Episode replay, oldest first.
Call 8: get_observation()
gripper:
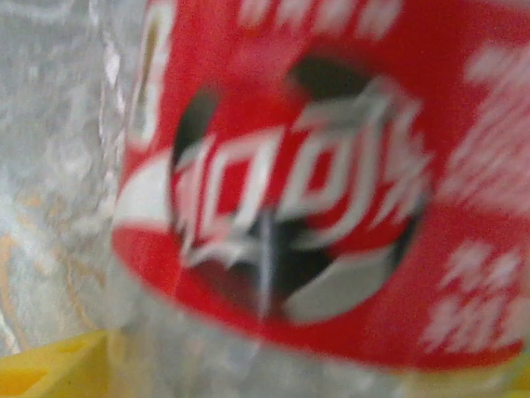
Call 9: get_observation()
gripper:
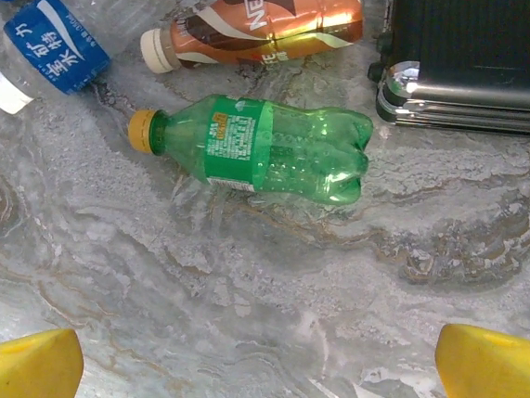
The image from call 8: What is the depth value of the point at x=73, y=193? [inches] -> Around 3.3 inches.
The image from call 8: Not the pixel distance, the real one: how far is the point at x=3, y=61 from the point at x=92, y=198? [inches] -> My estimate is 1.4 inches.
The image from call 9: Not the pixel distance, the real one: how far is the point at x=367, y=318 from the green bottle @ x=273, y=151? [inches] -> Roughly 5.1 inches in a straight line.
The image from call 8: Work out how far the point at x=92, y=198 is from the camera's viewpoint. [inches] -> Approximately 3.3 inches.
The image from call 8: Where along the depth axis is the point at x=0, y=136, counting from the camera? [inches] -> 3.1 inches.
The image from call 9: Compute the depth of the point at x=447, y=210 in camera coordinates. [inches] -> It's 10.0 inches away.
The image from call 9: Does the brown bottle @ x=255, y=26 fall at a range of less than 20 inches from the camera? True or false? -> True.
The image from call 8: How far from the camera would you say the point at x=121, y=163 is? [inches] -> Looks like 3.3 inches.
